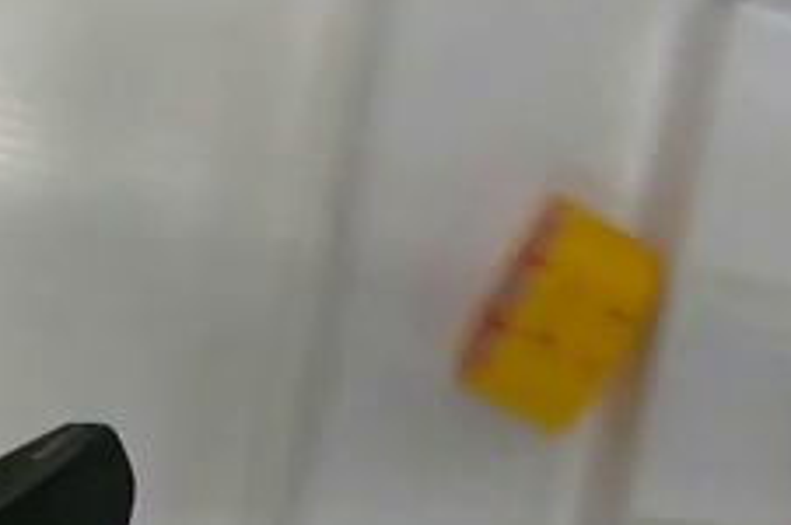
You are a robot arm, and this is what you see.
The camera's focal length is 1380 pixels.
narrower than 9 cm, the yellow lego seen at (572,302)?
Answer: Yes
